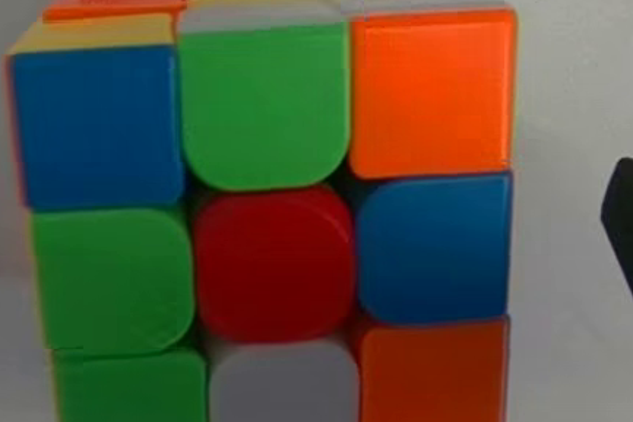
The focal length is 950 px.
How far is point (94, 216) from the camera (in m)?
0.11
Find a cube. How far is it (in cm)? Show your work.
Pixel: (284, 386)
Edges: (210, 407), (359, 401)
Span in pixels = sqrt((359 - 210)^2 + (407 - 401)^2) = 149 px
Real span: about 1.8 cm
Distance = focal length * real span / span in pixels = 950 * 1.8 / 149 = 11.5 cm
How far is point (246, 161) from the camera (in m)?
0.10
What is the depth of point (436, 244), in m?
0.11
